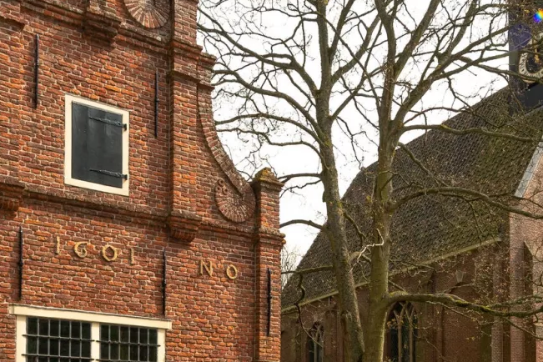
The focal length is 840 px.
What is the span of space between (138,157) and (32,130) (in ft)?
5.32

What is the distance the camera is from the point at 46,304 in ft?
33.7

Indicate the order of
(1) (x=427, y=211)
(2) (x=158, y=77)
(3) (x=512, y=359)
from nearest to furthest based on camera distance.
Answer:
(2) (x=158, y=77) < (3) (x=512, y=359) < (1) (x=427, y=211)

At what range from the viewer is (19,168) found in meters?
10.2

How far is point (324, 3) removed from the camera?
61.1ft

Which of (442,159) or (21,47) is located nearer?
(21,47)

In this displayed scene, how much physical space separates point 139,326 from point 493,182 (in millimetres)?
16804

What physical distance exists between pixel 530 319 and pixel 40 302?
13732 millimetres

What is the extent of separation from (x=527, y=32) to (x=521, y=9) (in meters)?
4.88

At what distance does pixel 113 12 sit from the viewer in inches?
450

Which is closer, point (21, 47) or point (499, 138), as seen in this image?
point (21, 47)

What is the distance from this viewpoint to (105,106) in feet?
37.1

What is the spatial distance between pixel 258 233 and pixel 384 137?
6792 mm

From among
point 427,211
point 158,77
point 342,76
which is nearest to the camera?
point 158,77

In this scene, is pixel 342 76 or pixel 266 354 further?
pixel 342 76

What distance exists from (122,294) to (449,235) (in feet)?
62.1

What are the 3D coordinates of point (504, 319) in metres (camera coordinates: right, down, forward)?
(5.20, 3.10, 19.10)

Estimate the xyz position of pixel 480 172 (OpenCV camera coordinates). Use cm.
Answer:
(699, -30, 2850)

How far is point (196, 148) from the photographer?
12.1 m

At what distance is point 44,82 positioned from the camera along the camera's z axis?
10.7m

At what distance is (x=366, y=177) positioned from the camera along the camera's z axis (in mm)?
24813

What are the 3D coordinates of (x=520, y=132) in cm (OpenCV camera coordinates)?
(593, -117, 2032)

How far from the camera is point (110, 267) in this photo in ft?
35.8
